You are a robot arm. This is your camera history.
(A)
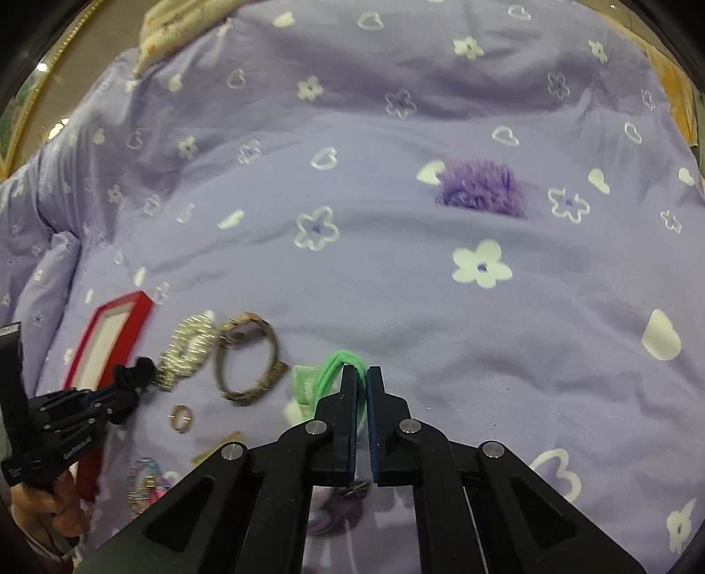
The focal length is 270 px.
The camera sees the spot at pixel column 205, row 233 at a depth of 311 millimetres.
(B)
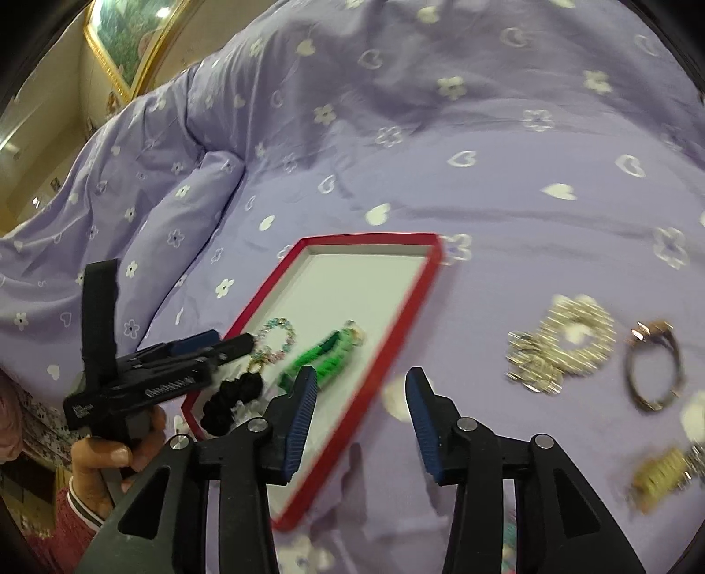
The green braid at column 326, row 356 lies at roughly 235 millimetres from the camera.
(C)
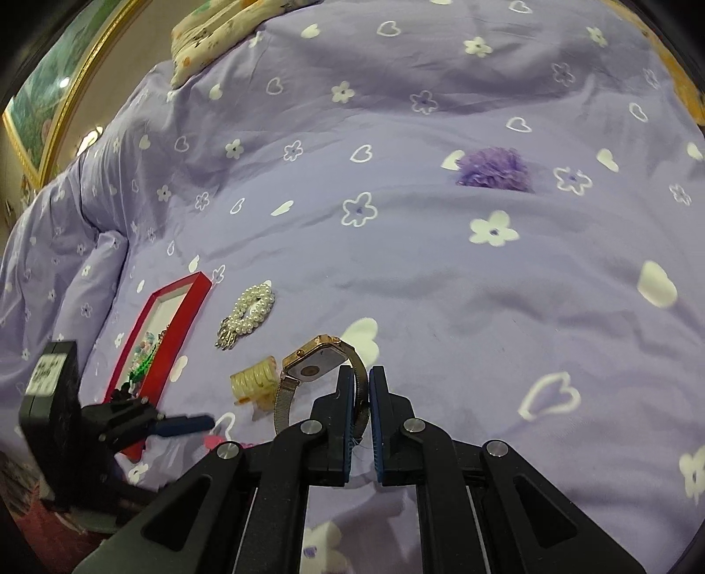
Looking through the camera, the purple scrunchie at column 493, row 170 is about 211 millimetres away.
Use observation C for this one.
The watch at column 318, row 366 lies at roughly 139 millimetres from the camera.
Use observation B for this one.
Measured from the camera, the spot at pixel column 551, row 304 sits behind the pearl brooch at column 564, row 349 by 27 millimetres.
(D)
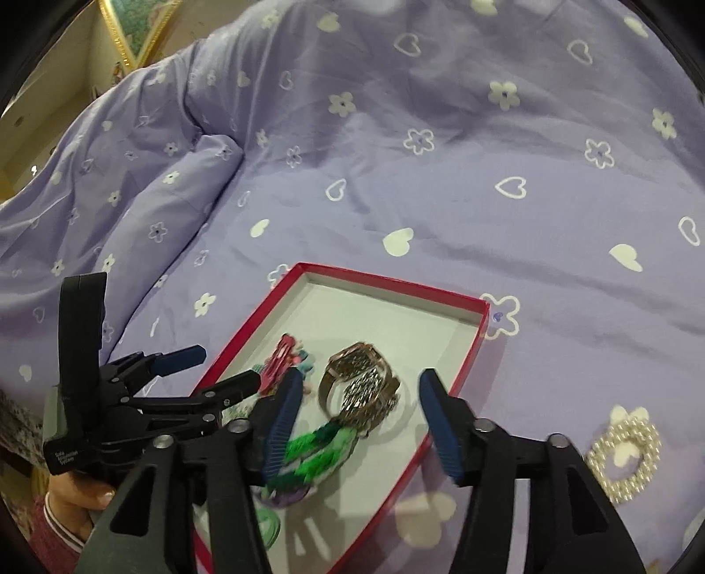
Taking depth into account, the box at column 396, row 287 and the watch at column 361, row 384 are 89 millimetres apart.
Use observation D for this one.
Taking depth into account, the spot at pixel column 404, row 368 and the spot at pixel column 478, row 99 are 332 millimetres apart.
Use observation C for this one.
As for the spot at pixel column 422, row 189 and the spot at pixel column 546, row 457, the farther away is the spot at pixel column 422, row 189.
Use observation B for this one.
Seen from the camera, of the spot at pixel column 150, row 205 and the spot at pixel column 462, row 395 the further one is the spot at pixel column 150, row 205.
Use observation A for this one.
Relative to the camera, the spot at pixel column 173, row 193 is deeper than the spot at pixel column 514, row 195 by 216 millimetres.
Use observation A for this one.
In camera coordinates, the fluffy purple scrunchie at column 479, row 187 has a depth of 187 millimetres.
